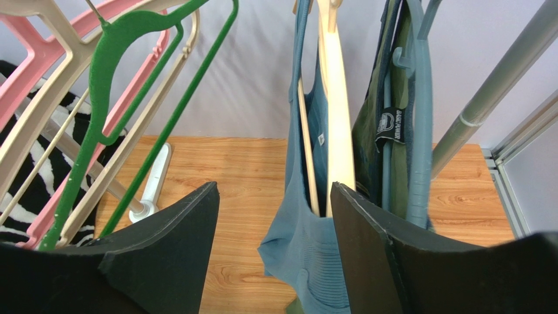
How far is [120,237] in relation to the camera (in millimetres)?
78

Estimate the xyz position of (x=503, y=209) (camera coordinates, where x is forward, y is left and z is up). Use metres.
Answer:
(0.599, -0.492, -0.116)

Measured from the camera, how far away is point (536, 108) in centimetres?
57.4

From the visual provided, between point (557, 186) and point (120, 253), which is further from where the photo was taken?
point (557, 186)

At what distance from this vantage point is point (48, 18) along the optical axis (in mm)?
217

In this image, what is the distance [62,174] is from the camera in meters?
0.567

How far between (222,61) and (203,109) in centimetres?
15.8

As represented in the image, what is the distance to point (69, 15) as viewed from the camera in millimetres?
478

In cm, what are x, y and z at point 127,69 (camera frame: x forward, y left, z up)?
(58.3, 31.0, 18.0)

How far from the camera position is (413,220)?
15.1cm

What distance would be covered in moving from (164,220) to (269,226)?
53.7 centimetres

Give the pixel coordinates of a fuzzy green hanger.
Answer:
(117, 72)

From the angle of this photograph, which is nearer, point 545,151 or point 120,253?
point 120,253

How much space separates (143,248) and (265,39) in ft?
1.588

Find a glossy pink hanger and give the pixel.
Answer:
(33,69)

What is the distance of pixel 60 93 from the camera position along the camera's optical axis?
23.6cm

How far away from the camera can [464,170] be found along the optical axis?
65.5 centimetres

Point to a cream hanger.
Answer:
(337, 117)

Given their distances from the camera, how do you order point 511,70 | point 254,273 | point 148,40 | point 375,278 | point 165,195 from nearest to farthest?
point 375,278, point 511,70, point 148,40, point 254,273, point 165,195

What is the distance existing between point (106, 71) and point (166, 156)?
50.4 centimetres
